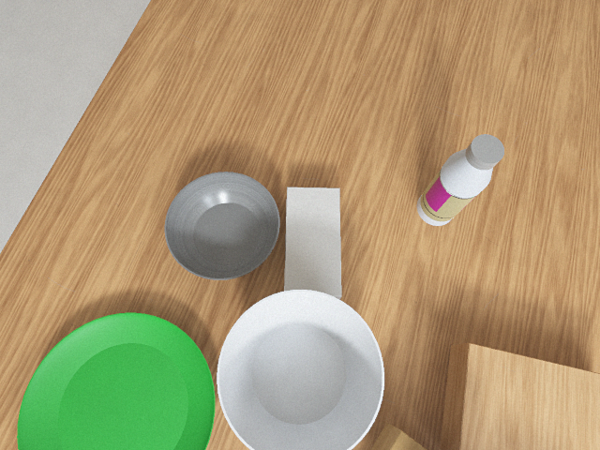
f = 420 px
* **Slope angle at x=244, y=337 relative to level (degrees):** 78
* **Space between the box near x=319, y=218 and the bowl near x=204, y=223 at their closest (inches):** 0.3
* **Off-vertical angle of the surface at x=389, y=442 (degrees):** 1
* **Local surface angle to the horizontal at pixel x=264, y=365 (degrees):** 0
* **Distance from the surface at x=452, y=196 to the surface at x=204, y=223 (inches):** 10.9
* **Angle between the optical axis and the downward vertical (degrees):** 19
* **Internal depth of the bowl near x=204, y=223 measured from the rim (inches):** 1.3
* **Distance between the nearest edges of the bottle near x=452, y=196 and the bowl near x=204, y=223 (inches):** 6.6
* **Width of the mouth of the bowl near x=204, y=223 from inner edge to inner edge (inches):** 4.8
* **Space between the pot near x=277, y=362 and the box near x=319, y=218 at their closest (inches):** 0.7
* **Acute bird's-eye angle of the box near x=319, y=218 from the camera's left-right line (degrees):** 89
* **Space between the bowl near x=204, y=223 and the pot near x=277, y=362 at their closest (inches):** 2.0
